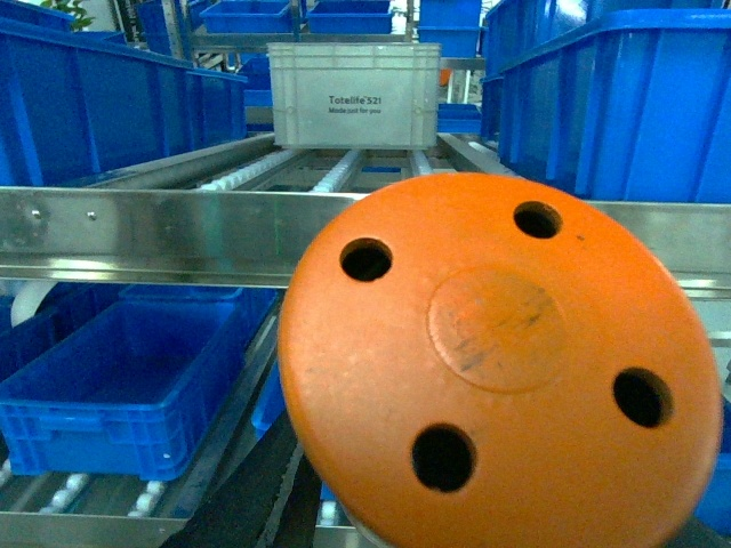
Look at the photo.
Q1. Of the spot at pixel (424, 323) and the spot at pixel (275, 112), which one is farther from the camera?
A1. spot at pixel (275, 112)

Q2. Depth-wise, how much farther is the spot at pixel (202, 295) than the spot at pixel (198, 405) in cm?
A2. 26.7

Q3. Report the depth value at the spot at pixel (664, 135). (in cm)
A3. 41.9

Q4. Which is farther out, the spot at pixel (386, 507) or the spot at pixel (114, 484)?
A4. spot at pixel (114, 484)

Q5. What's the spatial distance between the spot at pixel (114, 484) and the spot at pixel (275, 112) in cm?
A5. 82.5

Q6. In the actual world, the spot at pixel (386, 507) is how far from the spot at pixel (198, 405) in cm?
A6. 91.4

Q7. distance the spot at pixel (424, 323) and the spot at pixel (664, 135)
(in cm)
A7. 45.3

